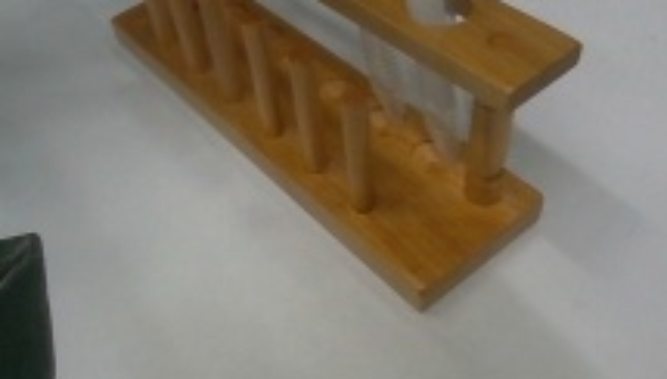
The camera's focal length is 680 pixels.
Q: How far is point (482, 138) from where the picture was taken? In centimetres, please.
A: 24.1 centimetres.
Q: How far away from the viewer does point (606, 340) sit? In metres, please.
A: 0.241 metres.
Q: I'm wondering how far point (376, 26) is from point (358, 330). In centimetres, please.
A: 10.9 centimetres.
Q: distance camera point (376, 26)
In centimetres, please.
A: 23.7 centimetres.
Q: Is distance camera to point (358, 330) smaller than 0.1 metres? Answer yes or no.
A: No.
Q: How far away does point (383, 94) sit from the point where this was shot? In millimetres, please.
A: 287 millimetres.
